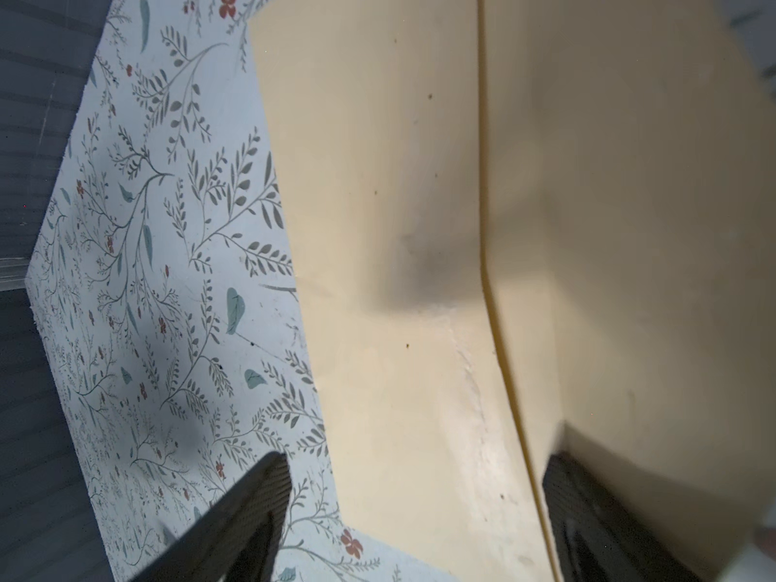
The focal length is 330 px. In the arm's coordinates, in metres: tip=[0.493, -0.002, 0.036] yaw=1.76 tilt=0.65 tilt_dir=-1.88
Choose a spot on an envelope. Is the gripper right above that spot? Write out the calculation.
Envelope: at (396, 202)
Going straight down, the gripper lands at: (455, 425)
Gap right in the picture: about -0.023 m
Gap up in the picture: about 0.073 m
Picture right, in the arm's axes = (cos(yaw), sin(yaw)) = (cos(1.76), sin(1.76)) = (-0.188, 0.982)
Picture up, in the arm's axes = (-sin(yaw), cos(yaw)) = (-0.982, -0.188)
Move = gap right * picture right + gap up * picture up = -0.023 * (-0.188, 0.982) + 0.073 * (-0.982, -0.188) = (-0.067, -0.036) m
New position = tip + move = (0.493, -0.002) + (-0.067, -0.036) = (0.426, -0.038) m
Distance to move = sqrt((-0.067)^2 + (-0.036)^2) = 0.076 m
Lined up (within 0.02 m)? 0.076 >= 0.02, so no
